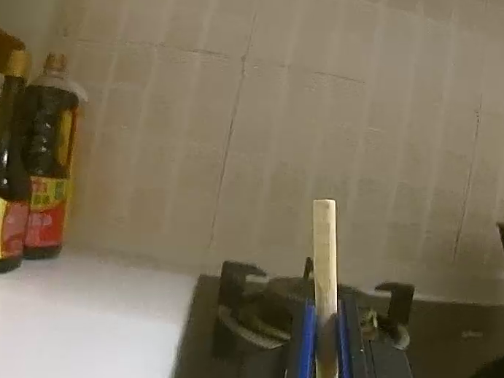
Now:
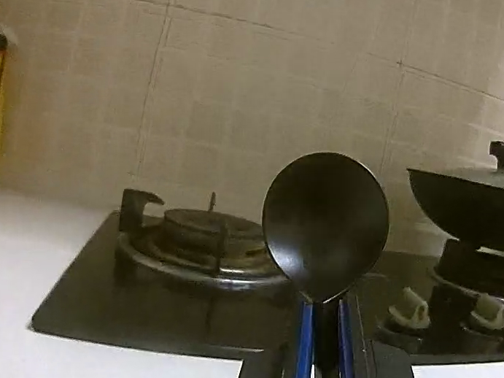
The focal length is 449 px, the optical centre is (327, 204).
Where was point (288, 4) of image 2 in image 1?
[364, 56]
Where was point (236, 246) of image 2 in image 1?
hidden
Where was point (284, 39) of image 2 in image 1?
[362, 92]
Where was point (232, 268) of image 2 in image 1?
hidden
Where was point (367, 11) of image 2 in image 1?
[442, 59]
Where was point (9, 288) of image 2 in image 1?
out of view
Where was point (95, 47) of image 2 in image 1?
[168, 102]
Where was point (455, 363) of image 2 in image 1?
out of view
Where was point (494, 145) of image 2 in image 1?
out of view
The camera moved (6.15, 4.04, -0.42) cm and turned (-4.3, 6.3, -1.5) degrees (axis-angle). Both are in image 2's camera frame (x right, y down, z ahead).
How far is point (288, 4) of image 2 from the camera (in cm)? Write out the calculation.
In image 1: (364, 56)
Lens distortion: too large to triangulate
Estimated depth ≈ 75.1 cm
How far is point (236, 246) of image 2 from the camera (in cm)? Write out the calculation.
In image 1: hidden, so can't triangulate
Estimated depth ≈ 47.8 cm
